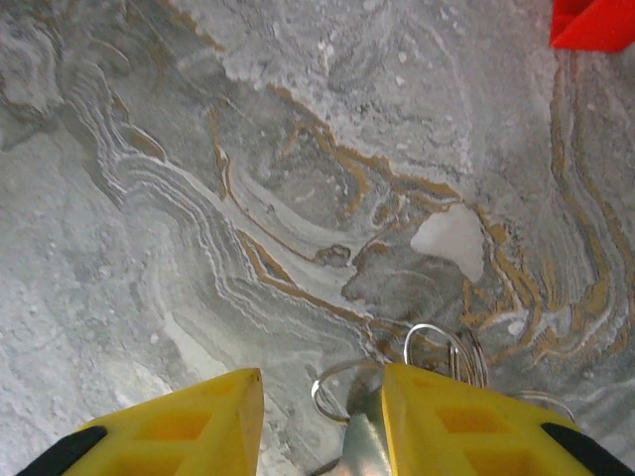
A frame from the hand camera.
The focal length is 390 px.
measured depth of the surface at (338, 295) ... 10.9 cm
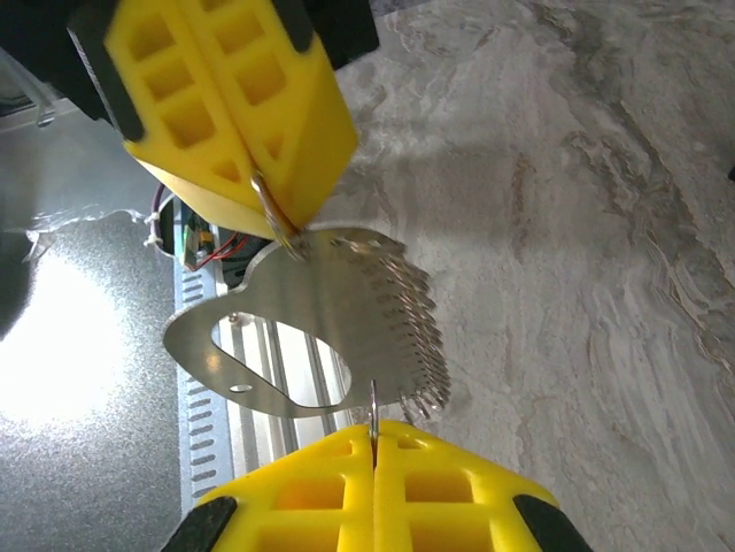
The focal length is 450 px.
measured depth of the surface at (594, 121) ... 43.6 cm
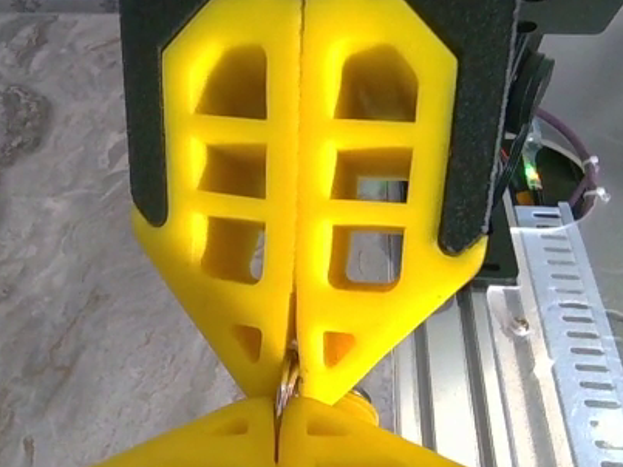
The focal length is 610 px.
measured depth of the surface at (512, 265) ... 40.2 cm
